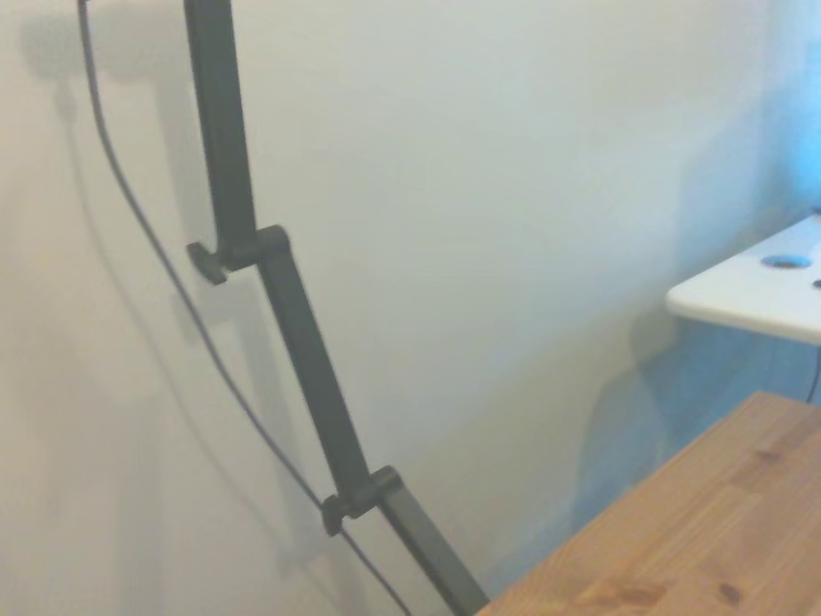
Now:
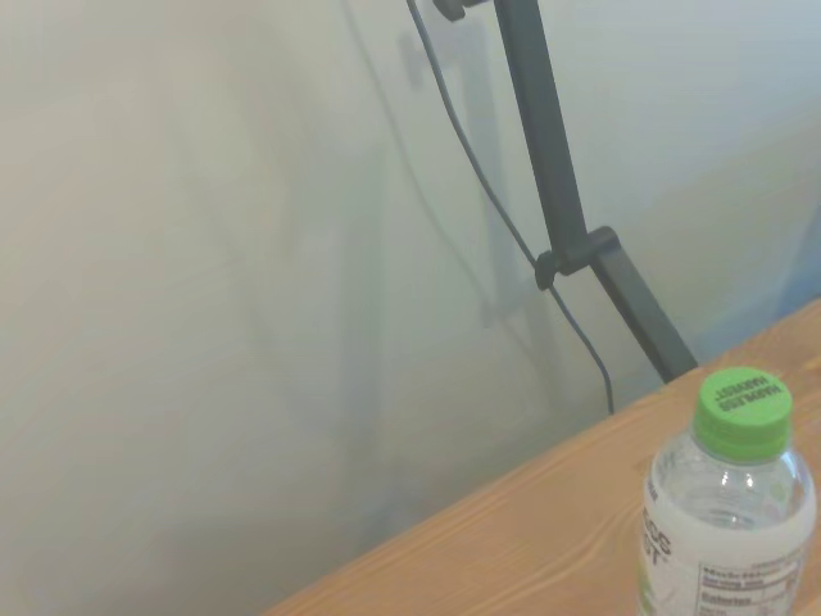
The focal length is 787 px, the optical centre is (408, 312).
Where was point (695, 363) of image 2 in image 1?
[487, 600]
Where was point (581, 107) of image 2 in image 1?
[359, 353]
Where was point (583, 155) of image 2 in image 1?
[365, 397]
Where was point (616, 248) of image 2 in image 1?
[399, 487]
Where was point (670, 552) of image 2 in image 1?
out of view
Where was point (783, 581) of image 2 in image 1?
out of view
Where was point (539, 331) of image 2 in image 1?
[341, 579]
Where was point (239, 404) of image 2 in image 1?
out of view
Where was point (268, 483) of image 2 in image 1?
out of view
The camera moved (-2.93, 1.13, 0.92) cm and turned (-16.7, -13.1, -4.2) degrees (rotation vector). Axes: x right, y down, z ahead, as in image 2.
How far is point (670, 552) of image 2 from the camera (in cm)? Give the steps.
Same point in image 1: out of view, so can't triangulate
Depth ≈ 29.1 cm
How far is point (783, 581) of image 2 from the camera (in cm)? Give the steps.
Same point in image 1: out of view, so can't triangulate
Depth ≈ 28.2 cm
